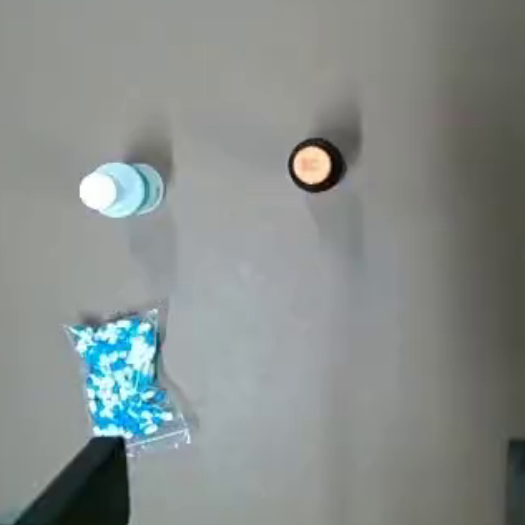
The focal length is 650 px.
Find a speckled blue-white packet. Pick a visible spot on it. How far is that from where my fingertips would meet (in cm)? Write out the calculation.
Where the fingertips would meet: at (320, 449), depth ≈ 15.6 cm
Speckled blue-white packet: at (132, 404), depth ≈ 61.9 cm
Forward = object depth − fingertip depth = 61.9 − 15.6 = 46.3 cm
Right of the fingertips ≈ -20.7 cm
Down from the fingertips ≈ 10.8 cm
Distance = √(forward² + right² + down²) = √(46.3² + (-20.7)² + 10.8²) = 51.9 cm
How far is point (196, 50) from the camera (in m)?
0.592
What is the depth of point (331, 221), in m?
0.604
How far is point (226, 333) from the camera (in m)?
0.617
